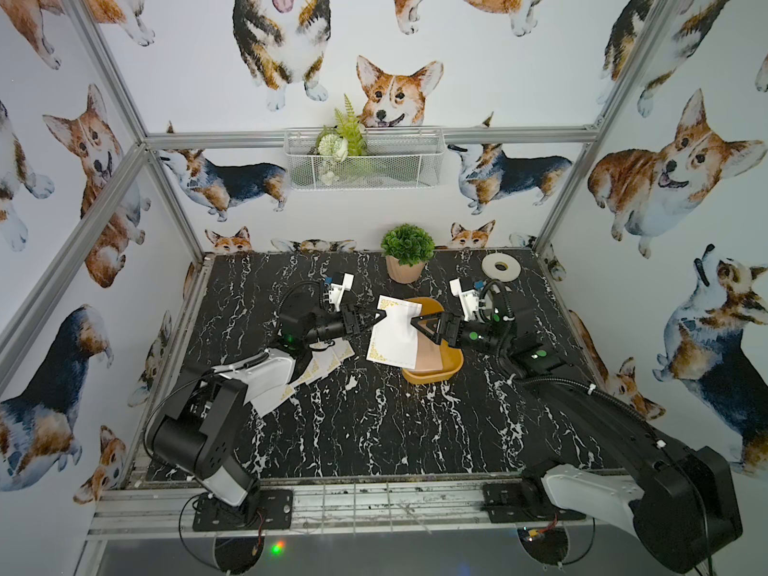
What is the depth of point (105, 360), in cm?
78.4
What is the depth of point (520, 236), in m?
1.257
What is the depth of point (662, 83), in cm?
77.9
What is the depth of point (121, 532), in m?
0.737
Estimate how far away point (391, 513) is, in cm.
75.1
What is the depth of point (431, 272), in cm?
118.2
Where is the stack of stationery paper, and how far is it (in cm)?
(428, 355), 97.8 cm
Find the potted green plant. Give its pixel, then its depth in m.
(406, 248), 1.013 m
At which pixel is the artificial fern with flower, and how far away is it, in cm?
(334, 145), 83.7 cm
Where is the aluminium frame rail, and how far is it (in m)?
(153, 134), 0.938 m
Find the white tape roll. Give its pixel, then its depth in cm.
(488, 263), 120.9 cm
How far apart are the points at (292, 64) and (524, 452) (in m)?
1.045
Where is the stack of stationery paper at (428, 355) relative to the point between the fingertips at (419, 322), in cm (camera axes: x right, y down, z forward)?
6.2, 11.3, 20.2
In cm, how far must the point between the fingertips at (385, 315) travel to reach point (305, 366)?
20.5
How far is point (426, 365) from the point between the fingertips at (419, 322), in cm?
22.9
